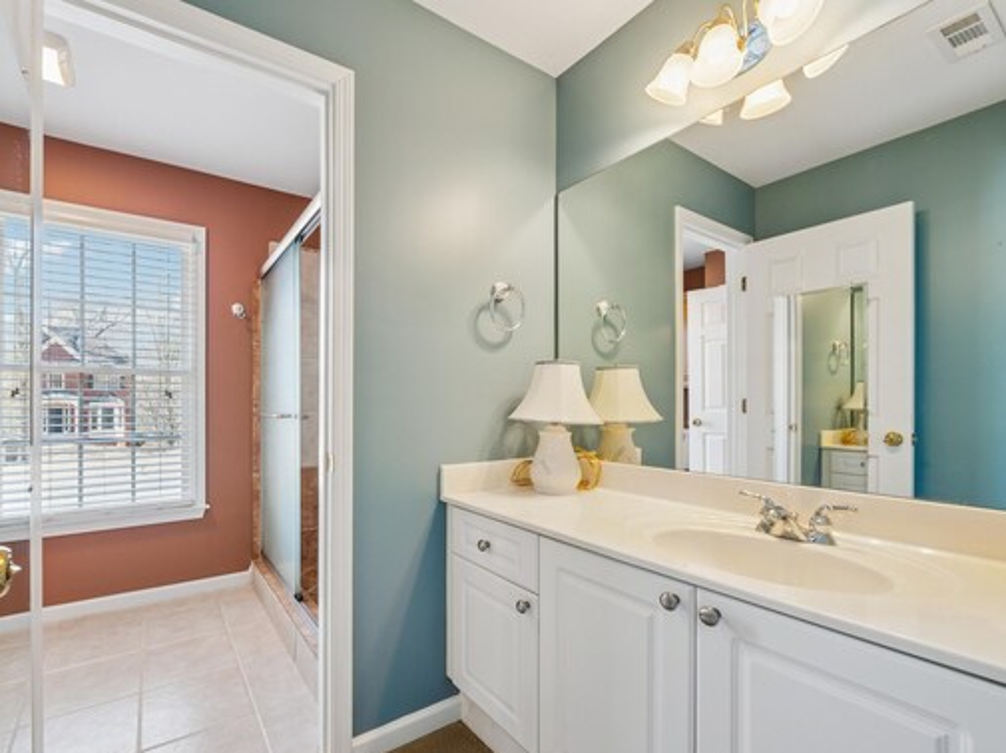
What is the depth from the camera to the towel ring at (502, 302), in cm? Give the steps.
Opposite edges: (505, 281), (505, 332)
True size across the view: about 19.0 cm
Apparent size = 332 - 281 = 51 px
Focal length: about 480 px
Depth = focal length * true size / apparent size = 480 * 19.0 / 51 = 178.8 cm
